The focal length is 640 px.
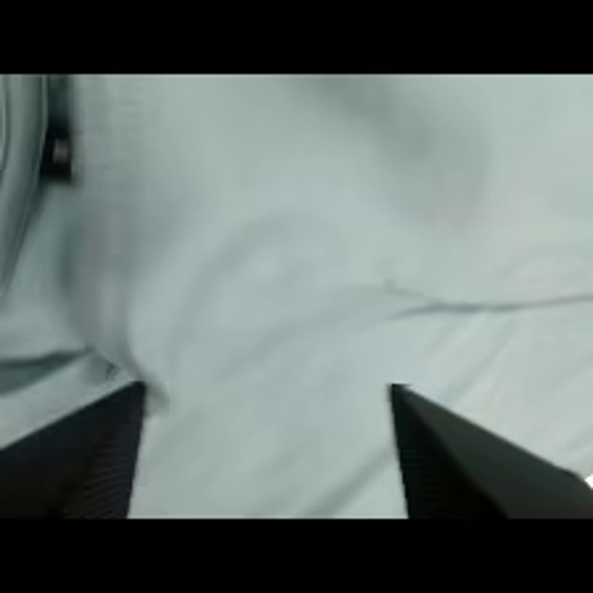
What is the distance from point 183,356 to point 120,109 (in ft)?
0.310

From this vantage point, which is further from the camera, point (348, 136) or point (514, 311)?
point (514, 311)

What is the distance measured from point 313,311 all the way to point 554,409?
0.310m

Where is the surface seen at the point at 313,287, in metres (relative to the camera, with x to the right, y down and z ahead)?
(0.016, -0.008, 0.268)

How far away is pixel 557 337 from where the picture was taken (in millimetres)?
443

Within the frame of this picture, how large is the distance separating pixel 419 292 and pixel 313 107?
0.407ft

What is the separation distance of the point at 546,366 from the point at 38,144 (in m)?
0.390

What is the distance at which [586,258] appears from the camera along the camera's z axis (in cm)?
41.8

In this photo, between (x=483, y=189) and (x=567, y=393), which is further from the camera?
(x=567, y=393)

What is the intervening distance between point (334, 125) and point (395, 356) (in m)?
0.135

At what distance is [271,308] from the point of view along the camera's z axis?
0.847 feet

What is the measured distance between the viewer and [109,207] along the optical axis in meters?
0.197

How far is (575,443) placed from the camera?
56.2 centimetres

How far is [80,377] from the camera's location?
0.217 m

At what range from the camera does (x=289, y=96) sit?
221 mm

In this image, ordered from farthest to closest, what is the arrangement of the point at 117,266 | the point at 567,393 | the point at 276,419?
the point at 567,393 > the point at 276,419 > the point at 117,266

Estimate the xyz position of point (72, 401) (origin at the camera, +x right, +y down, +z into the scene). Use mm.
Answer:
(-70, 32, 219)

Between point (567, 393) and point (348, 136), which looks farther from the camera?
point (567, 393)

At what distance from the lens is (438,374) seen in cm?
36.4

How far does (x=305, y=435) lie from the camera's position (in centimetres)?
31.1

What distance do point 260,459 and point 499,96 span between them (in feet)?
0.660

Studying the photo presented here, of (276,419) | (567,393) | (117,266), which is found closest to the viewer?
(117,266)

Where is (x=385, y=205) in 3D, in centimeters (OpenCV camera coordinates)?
(4.7, -4.4, 27.6)
